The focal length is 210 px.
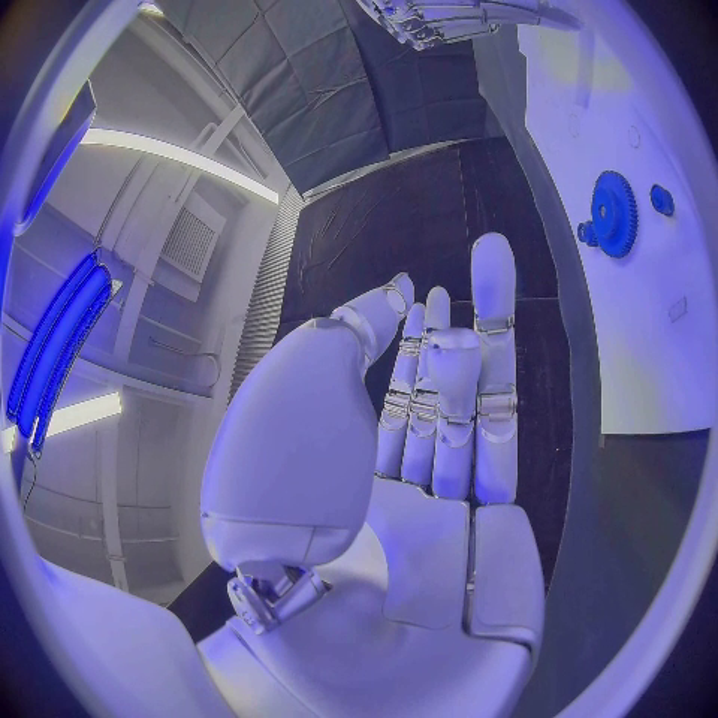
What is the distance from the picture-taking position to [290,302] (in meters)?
1.082

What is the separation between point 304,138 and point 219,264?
1.323 metres

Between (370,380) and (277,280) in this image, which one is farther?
(277,280)

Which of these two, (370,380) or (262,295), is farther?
(262,295)

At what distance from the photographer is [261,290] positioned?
1.269 metres

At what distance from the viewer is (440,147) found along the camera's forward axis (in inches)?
33.39

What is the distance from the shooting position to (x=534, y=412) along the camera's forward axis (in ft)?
1.706

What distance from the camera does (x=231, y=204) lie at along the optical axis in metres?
1.667

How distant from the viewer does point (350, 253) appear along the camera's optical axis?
95.4 centimetres

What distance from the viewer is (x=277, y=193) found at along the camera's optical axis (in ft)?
5.068

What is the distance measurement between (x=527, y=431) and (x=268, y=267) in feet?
5.281

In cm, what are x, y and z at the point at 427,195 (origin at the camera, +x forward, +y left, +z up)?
(82.5, -30.9, 63.8)

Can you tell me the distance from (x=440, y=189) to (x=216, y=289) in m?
1.899

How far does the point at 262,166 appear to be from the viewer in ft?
6.100

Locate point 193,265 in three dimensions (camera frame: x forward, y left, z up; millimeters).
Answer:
(1375, 1515, 687)

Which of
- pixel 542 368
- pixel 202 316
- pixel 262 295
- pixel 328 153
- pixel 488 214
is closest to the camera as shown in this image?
pixel 542 368

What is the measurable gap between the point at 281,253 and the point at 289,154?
0.527 m

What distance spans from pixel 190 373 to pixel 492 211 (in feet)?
7.534

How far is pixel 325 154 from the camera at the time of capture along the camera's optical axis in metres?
0.977

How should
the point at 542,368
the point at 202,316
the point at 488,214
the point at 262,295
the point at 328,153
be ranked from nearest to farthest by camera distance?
the point at 542,368 < the point at 488,214 < the point at 328,153 < the point at 262,295 < the point at 202,316

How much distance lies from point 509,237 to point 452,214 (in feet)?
0.838

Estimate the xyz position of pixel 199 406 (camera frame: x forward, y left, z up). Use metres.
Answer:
(1.347, 1.347, -0.298)

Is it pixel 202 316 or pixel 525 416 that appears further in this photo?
pixel 202 316
